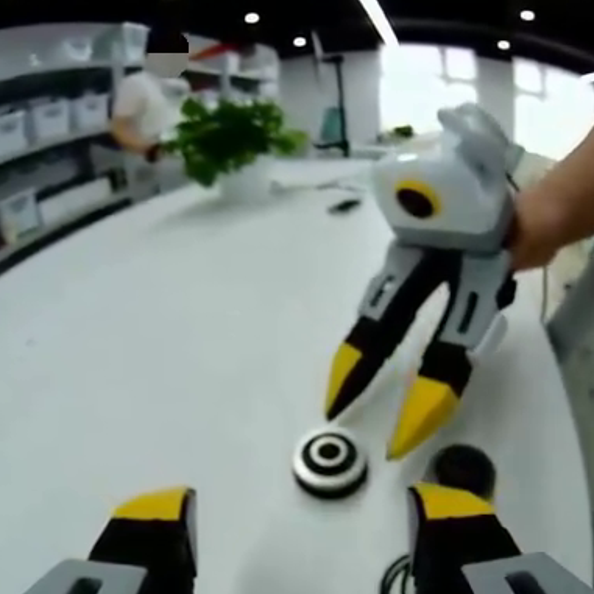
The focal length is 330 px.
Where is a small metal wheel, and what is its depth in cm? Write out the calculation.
Pixel: (328, 463)
Opposite edges: (293, 463), (367, 463)
Size in the image = 367 - 293 = 74 px
Actual size ≈ 4.0 cm
Distance = focal length * actual size / size in the image = 330 * 4.0 / 74 = 17.8 cm
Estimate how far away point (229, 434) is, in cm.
21.3
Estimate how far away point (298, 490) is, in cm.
17.5
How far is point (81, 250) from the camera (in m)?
0.675
